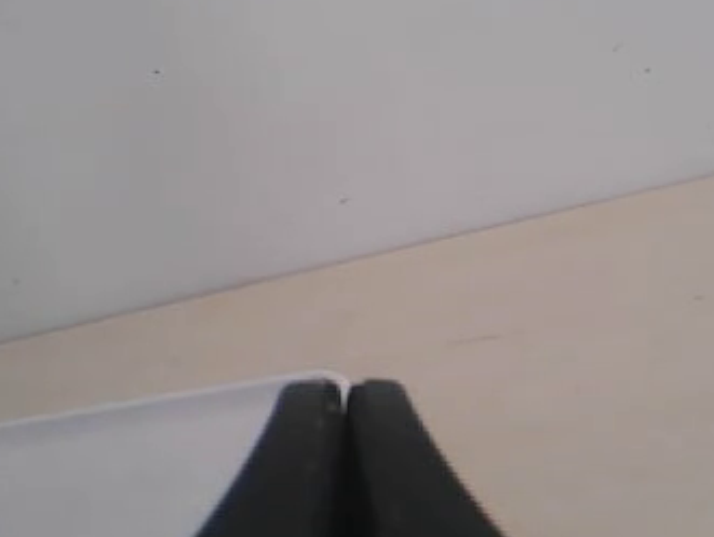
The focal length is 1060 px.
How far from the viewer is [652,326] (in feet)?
1.783

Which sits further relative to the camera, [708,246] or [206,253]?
[206,253]

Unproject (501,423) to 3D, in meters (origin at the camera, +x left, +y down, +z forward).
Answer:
(-0.068, 0.072, 0.511)

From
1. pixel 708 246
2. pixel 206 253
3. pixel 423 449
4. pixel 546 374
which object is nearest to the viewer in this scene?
pixel 423 449

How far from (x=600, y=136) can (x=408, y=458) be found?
1.926 feet

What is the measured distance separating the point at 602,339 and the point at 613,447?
0.275ft

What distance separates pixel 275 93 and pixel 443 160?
11.5 cm

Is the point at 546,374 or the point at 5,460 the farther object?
the point at 5,460

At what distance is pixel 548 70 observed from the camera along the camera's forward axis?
0.637 metres

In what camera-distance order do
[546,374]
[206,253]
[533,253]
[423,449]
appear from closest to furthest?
[423,449]
[546,374]
[533,253]
[206,253]

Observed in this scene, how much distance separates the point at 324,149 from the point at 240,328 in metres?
0.125

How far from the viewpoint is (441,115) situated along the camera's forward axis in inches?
25.82

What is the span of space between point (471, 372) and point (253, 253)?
21.3cm

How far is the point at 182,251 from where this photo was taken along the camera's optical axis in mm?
715

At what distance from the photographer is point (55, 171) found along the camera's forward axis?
2.256ft

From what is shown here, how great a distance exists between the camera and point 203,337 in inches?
26.67

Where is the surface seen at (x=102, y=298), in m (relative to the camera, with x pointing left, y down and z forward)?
(0.176, 0.021, 0.738)

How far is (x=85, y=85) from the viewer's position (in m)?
0.654

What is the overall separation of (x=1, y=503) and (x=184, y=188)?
0.726 ft

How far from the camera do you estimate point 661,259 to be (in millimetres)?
594

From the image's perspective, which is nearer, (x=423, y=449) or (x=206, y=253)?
(x=423, y=449)

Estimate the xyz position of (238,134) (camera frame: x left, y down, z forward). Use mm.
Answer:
(75, -85, 668)

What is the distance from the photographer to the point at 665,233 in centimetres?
61.8
